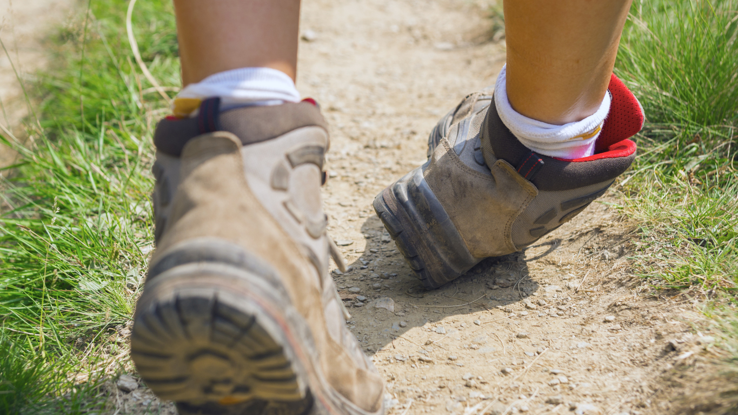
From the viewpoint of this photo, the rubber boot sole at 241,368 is 39.1 cm away.
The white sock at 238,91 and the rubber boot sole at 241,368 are 16.2 cm apart.
